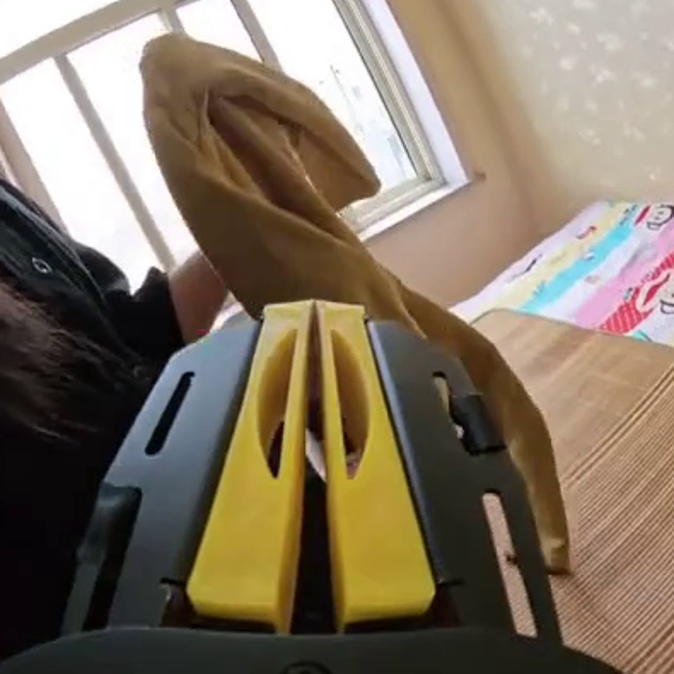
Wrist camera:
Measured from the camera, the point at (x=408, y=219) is 2.2m away.
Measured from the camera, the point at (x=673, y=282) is 1.2m away.
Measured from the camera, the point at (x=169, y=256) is 2.1m away.
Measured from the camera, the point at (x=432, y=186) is 2.3m away.
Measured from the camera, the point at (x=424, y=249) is 2.3m away.
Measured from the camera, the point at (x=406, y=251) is 2.2m away.
